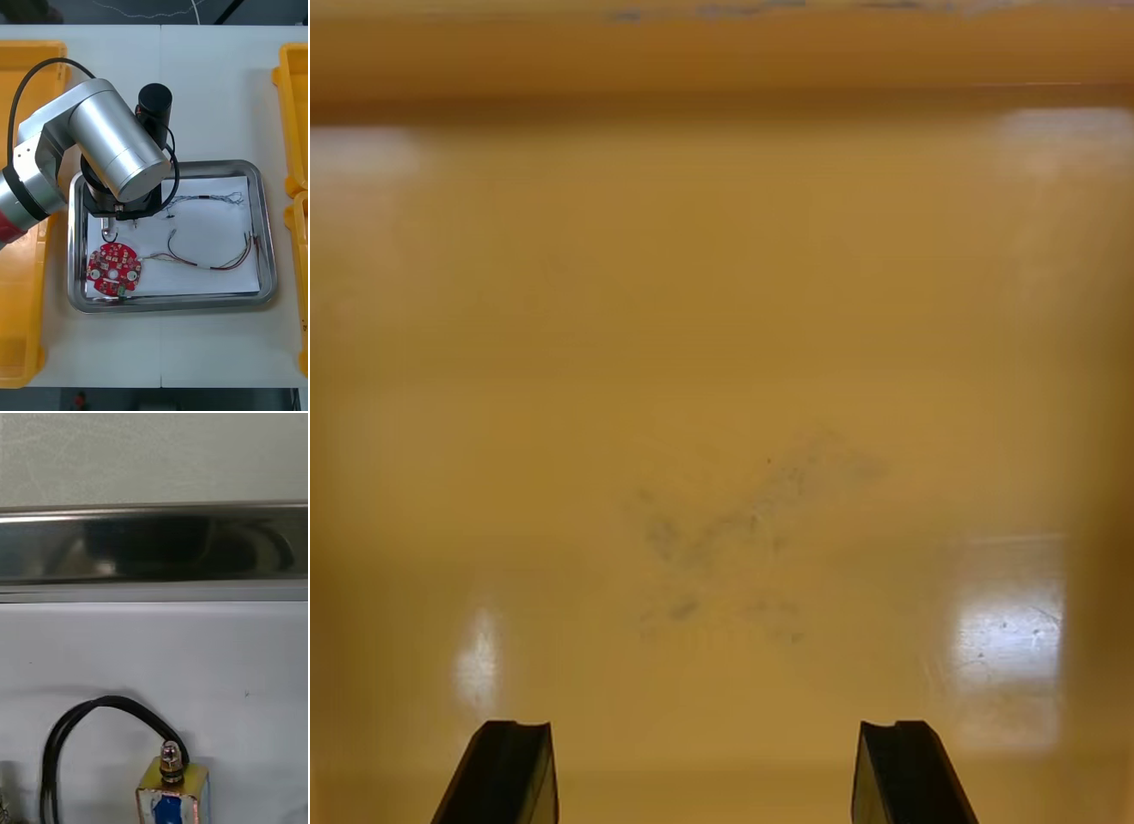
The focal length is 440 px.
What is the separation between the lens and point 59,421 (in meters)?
0.09

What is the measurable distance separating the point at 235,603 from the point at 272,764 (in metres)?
0.05

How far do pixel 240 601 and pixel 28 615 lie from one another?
0.05 metres

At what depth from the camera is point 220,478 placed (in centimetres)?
9.9

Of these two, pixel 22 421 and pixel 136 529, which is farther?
pixel 22 421

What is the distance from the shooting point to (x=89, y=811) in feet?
0.39

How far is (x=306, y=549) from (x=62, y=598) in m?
0.05

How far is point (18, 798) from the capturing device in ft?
0.38

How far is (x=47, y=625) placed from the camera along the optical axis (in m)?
0.10

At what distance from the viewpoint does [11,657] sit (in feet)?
0.35

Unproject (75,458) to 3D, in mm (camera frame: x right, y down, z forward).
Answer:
(-17, -34, 97)

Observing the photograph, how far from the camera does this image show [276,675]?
4.34 inches

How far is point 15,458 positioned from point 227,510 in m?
0.05

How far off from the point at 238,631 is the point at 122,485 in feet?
0.14

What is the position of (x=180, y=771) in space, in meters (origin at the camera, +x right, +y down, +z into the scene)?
(0.007, 0.040, 0.109)

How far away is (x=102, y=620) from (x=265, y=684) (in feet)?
0.14

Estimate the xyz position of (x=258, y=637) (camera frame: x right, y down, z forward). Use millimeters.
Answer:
(25, 5, 107)

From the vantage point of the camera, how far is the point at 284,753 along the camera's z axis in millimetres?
116

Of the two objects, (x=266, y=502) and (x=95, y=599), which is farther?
(x=95, y=599)

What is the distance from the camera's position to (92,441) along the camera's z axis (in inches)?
3.77

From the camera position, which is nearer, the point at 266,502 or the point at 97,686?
the point at 266,502
